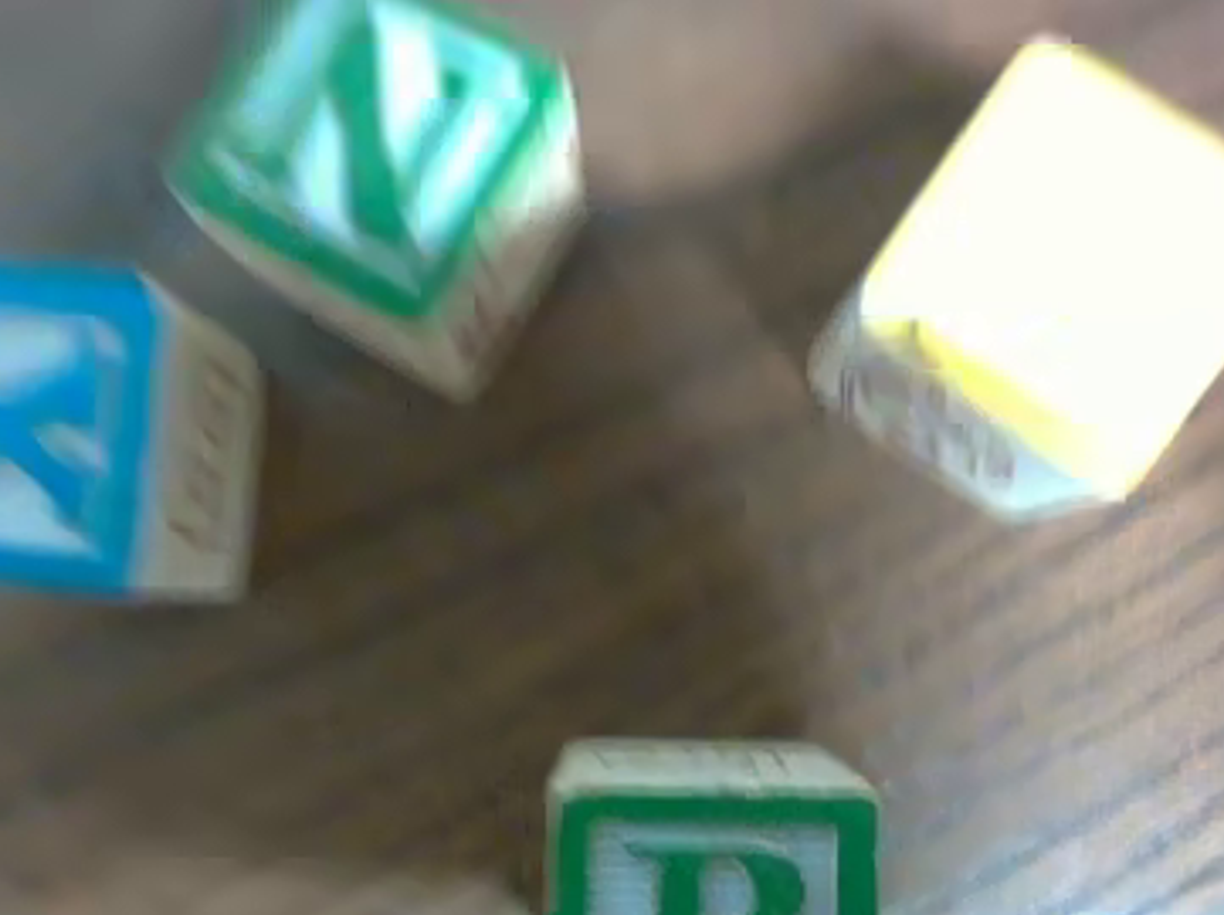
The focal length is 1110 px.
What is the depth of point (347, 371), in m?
0.134
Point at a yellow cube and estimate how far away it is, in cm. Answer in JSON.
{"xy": [1083, 262], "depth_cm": 9.6}
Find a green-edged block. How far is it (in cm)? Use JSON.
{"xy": [713, 835], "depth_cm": 10.0}
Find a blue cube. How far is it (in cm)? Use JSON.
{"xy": [59, 418], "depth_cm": 10.5}
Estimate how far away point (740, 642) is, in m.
0.130
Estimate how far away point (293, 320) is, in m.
0.134
